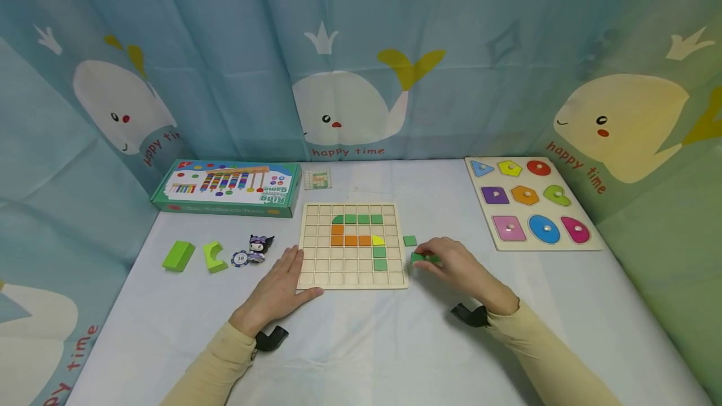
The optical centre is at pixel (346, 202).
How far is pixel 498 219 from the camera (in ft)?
1.99

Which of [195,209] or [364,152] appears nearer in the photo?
[195,209]

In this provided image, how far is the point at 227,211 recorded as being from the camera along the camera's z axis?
609 mm

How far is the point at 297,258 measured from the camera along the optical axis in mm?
541

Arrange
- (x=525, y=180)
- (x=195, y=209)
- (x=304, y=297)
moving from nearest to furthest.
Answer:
(x=304, y=297)
(x=195, y=209)
(x=525, y=180)

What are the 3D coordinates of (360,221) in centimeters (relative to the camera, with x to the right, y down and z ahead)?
(3.1, 4.8, 61.1)

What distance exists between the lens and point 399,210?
0.63 meters

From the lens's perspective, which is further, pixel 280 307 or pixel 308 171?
pixel 308 171

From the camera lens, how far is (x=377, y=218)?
61.3 cm

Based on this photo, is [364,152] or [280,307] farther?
[364,152]

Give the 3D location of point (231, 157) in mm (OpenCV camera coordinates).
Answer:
(-307, -133, 712)

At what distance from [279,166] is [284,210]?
0.14 m

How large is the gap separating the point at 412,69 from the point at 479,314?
1.574ft

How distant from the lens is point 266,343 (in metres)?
0.45

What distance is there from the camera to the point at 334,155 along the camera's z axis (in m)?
0.71

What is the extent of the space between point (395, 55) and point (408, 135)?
0.22 meters

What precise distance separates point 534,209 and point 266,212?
2.029 feet

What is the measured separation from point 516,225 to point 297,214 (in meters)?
0.49

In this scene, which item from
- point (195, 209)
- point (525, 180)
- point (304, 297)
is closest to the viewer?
point (304, 297)

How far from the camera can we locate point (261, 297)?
43.9 centimetres

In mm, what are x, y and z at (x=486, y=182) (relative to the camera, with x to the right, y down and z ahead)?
(353, -56, 677)

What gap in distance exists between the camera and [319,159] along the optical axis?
716mm

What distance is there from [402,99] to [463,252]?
13.94 inches
